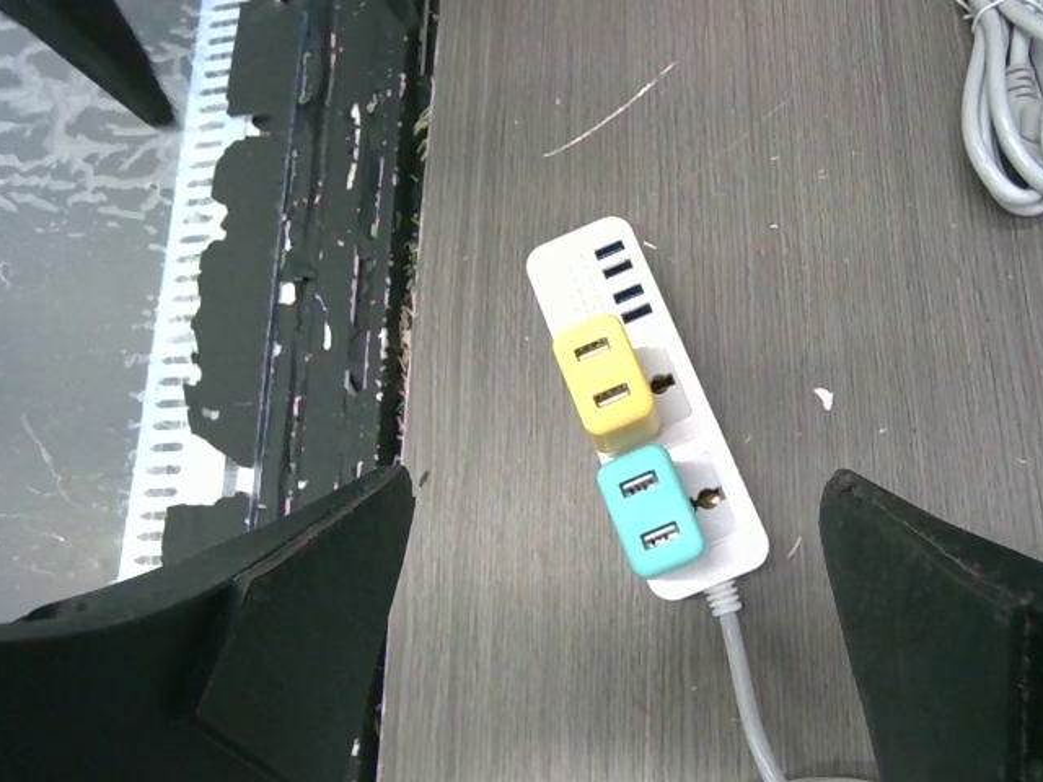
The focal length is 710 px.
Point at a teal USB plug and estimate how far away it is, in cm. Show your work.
Position in the image: (639, 481)
Endpoints: (626, 453), (675, 567)
Size in pixels = √((675 - 626)² + (567 - 453)²) = 124 px
True size ≈ 4.0 cm
Distance from the camera = focal length · true size / size in pixels = 710 · 4.0 / 124 = 22.9 cm
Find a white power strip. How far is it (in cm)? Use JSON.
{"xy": [587, 269], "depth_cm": 29.9}
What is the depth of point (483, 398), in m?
0.33
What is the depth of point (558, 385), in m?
0.32
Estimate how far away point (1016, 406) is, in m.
0.29
